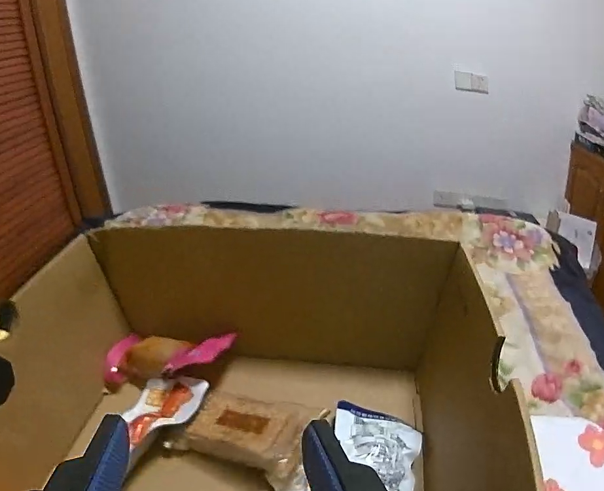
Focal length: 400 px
Between point [520, 165] and point [3, 347], the one more in the foreground is point [3, 347].
Seen from the camera, point [289, 353] lies at a depth of 0.34 metres.
In this image, the depth of point [165, 156] is roughly 2.04 metres.
